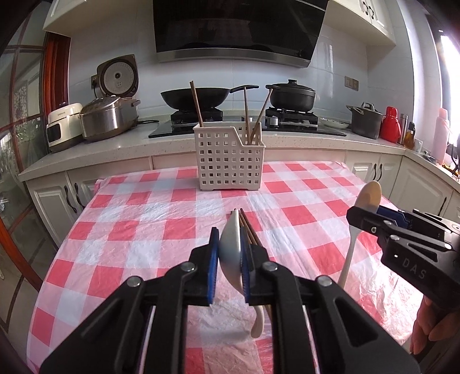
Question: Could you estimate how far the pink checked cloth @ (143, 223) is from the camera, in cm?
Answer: 30.6 cm.

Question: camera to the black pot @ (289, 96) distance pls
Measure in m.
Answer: 0.680 m.

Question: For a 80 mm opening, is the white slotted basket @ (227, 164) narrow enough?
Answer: No.

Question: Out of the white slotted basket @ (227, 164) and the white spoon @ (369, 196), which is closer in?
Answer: The white spoon.

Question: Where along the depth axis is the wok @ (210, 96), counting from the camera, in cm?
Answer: 62.5 cm.

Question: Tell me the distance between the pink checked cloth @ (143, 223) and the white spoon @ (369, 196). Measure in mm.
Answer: 354 mm.

